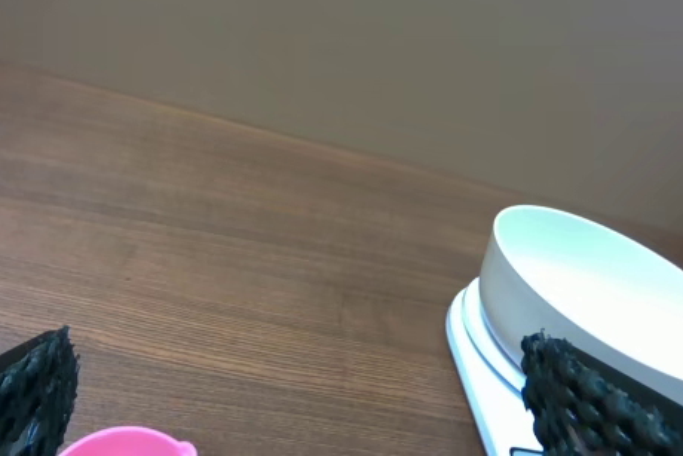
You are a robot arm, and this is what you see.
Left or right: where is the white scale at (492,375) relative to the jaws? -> The white scale at (492,375)? right.
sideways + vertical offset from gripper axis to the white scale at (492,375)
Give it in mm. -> The gripper should go 120 mm to the right and 175 mm down.
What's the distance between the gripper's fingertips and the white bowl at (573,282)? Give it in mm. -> 364 mm from the fingertips.
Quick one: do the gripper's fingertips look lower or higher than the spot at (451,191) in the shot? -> In the shot, the gripper's fingertips appear lower than the spot at (451,191).
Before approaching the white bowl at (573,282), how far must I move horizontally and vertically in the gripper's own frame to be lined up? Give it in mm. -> In the gripper's own frame, pointing the fingers straight at the white bowl at (573,282) calls for a shift of 213 mm to the right and 165 mm down.
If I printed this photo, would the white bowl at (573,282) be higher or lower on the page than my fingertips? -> In the photo, the white bowl at (573,282) appears higher than the fingertips.
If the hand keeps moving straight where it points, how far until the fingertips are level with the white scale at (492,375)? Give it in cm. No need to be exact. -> About 16 cm.
